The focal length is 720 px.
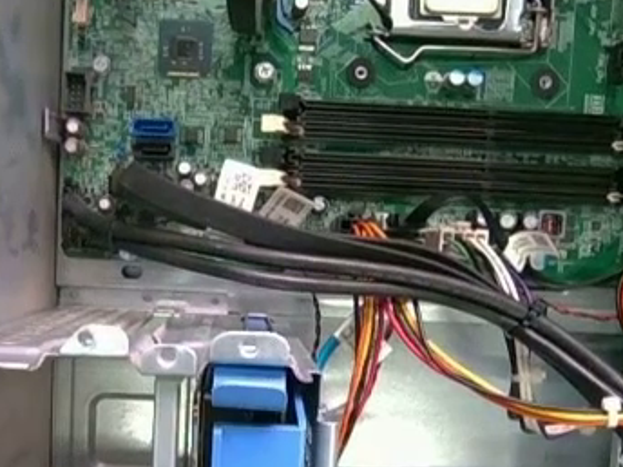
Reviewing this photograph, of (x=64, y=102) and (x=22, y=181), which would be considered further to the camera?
(x=64, y=102)

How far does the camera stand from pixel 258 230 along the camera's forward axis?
0.227 meters

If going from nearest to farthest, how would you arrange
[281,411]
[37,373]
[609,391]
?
[281,411] < [609,391] < [37,373]

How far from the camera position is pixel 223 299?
304mm

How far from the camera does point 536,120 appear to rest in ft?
1.010

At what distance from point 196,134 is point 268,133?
0.097 ft

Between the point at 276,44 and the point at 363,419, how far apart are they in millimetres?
165

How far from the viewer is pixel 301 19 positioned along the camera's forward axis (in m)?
0.302

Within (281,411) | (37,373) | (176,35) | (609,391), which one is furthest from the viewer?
(176,35)

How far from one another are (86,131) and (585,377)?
0.677 feet

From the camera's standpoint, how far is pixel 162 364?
0.154 metres

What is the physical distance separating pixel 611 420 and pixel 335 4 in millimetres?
189

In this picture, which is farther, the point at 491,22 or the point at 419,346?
the point at 491,22

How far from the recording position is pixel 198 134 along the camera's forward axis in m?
0.296

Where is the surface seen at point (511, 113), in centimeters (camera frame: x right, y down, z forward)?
(8.0, -4.8, 30.7)

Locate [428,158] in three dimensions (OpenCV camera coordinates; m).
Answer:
(0.046, -0.030, 0.301)

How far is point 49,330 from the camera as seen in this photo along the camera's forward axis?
0.194 m

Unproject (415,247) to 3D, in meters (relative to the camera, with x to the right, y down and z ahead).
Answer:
(0.034, 0.005, 0.247)

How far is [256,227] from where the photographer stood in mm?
227

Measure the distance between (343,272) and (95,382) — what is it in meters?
0.137

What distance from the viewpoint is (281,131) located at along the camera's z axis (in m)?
0.286

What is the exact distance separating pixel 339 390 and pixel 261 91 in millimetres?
128
